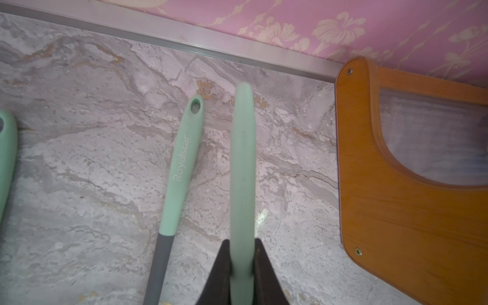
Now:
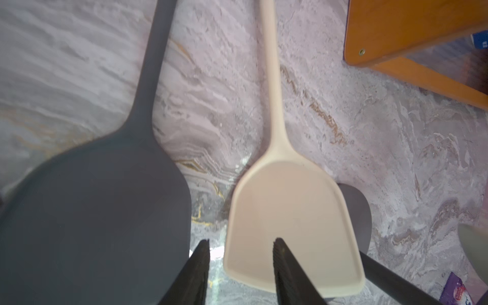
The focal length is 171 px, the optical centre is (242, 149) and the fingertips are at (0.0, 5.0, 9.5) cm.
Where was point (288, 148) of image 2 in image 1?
out of view
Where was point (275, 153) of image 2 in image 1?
out of view
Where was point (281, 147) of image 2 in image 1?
out of view
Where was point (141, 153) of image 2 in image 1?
out of view
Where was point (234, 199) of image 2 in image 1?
out of view
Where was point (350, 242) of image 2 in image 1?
out of view
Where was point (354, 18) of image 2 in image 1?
[345, 208]
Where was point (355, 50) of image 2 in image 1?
[351, 245]
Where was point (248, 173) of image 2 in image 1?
out of view
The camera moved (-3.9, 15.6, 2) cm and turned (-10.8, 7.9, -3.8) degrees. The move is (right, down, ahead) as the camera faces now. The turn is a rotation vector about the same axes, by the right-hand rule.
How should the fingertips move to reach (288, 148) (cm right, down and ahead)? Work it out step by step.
In image 1: out of view, so can't triangulate
Depth: about 15.4 cm
Right of the camera = (x - centre x) * depth / focal length = (288 - 242) * 15.4 / 171 = 4.1 cm
Down from the camera = (y - centre y) * depth / focal length = (148 - 149) * 15.4 / 171 = -0.1 cm
From the fingertips = (right, down, depth) - fingertips = (4.1, -0.1, 15.4) - (0.0, 5.0, 9.5) = (4.1, -5.1, 5.9) cm
If I closed now, would that point be between the fingertips? no
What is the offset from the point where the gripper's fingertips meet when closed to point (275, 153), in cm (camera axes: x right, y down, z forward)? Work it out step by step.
In image 1: out of view, so can't triangulate
Depth: about 15.4 cm
Right of the camera = (x - centre x) * depth / focal length = (275 - 242) * 15.4 / 171 = 3.0 cm
Down from the camera = (y - centre y) * depth / focal length = (153 - 149) * 15.4 / 171 = 0.4 cm
From the fingertips = (right, down, depth) - fingertips = (3.0, 0.4, 15.4) - (0.0, 5.0, 9.5) = (3.0, -4.6, 5.9) cm
If I closed now, would that point be between the fingertips? no
